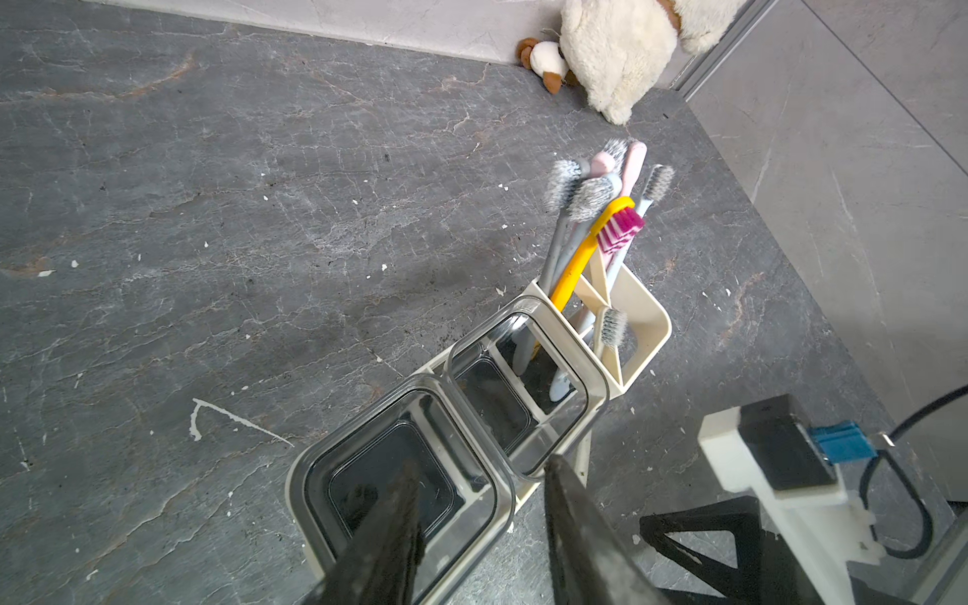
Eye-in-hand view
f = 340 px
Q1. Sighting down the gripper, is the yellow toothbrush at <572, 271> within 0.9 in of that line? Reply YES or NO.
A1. NO

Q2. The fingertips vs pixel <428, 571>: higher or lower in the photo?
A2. The fingertips are higher in the photo.

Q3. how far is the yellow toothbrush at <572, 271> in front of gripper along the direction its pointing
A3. Something like 127 mm.

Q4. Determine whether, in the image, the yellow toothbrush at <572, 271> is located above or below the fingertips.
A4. The yellow toothbrush at <572, 271> appears above the fingertips in the image.

